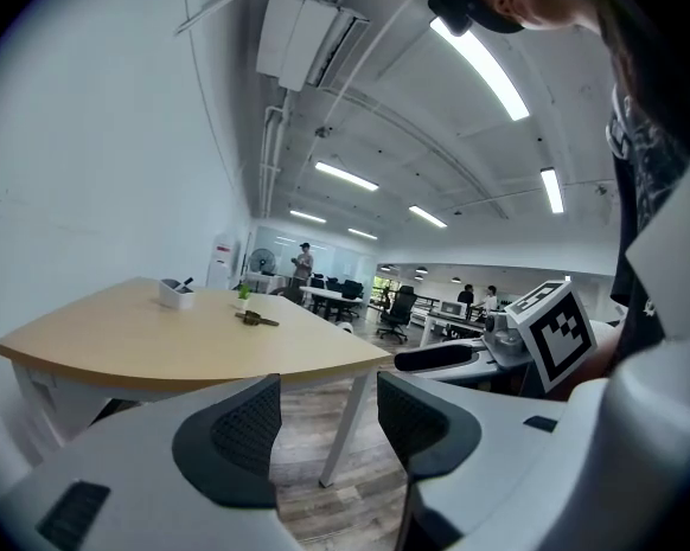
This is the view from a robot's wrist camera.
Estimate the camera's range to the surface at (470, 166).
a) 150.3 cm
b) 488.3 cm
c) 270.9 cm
c)
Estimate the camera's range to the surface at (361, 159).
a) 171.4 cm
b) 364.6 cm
b)
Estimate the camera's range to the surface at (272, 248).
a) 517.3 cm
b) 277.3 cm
a)
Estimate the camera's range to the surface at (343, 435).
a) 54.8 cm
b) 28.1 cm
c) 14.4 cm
a)
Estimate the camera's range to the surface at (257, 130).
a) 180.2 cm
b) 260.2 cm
b)
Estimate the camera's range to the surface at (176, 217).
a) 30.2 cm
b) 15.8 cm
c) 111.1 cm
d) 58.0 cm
c)
